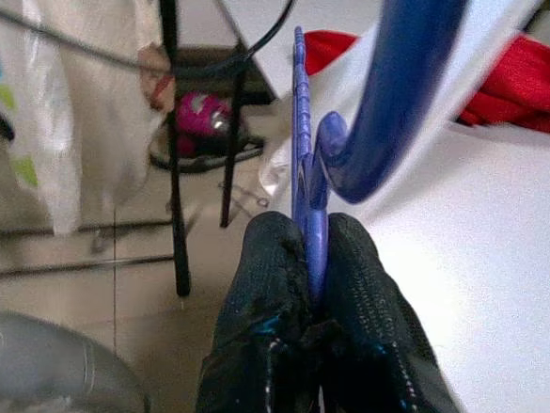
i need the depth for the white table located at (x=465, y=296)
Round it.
about 29 centimetres

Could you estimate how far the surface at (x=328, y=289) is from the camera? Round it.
about 7 centimetres

